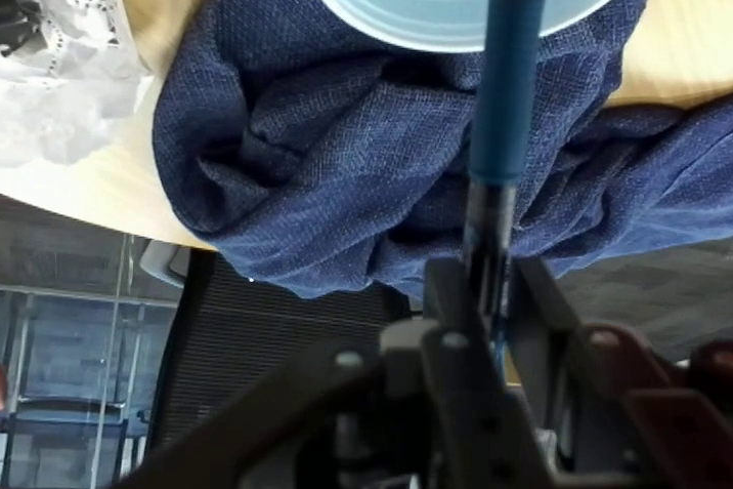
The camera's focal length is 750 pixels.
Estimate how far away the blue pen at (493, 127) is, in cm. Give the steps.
Real span ≈ 1.1 cm
Edges: (472, 125), (528, 132)
Apparent span = √((528 − 472)² + (132 − 125)²) = 56 px
Depth = focal length × real span / apparent span = 750 × 1.1 / 56 = 14.7 cm
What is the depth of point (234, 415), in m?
0.11
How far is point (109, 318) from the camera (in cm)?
357.2
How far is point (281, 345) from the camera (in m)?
1.17
